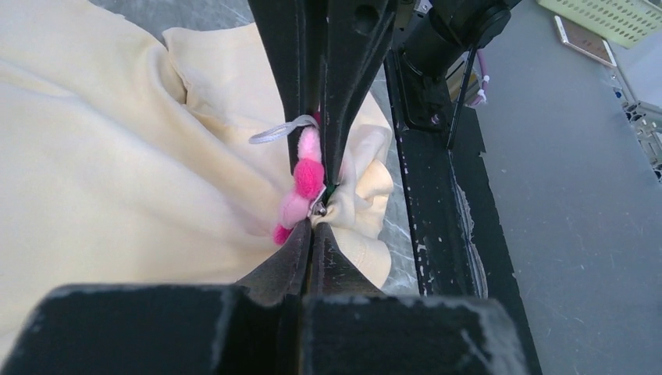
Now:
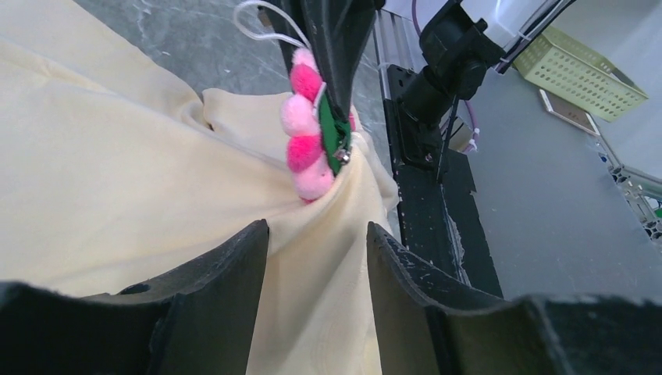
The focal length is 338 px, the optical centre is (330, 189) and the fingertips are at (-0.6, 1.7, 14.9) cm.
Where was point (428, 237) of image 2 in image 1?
[435, 212]
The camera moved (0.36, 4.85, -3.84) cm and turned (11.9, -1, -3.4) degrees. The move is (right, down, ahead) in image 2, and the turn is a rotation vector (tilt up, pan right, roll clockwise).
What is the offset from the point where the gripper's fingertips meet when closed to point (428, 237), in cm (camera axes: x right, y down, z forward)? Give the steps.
Same point in image 1: (435, 212)
Lens distortion: small
With the camera's turn undone = (435, 212) rotated by (-11.9, 1, 3.4) degrees = (442, 292)
Shift in y = 292 - 237 = 55 px
Pixels from centre = 292 - 189 = 103 px
Depth = (focal length * move down - pixels from centre * move ahead) / shift = (338 * 4.85 - 103 * (-3.84)) / 55 = (1639.3 - (-395.52)) / 55 = 2034.82 / 55 = 37.0 cm
Right of the camera = (x - centre x) * depth / focal length = (428 - 330) * 37.0 / 338 = 10.7 cm
Down from the camera = (y - centre y) * depth / focal length = (237 - 189) * 37.0 / 338 = 5.3 cm
Offset = (right, down, depth) - fingertips = (10.7, 5.3, 37.0) - (-0.6, 1.7, 14.9) = (11.3, 3.6, 22.1) cm
Would the fingertips close on that exact spot? no
